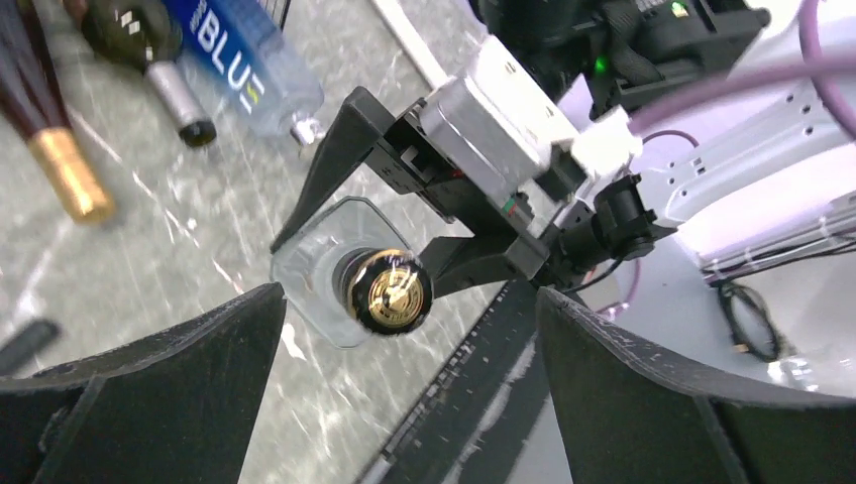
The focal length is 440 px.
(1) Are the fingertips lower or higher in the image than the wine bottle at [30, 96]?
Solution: lower
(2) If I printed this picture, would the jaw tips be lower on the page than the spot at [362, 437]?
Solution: no
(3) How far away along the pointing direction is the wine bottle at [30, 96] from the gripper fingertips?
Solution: approximately 19 centimeters
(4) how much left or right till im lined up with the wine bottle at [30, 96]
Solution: left 27 centimeters
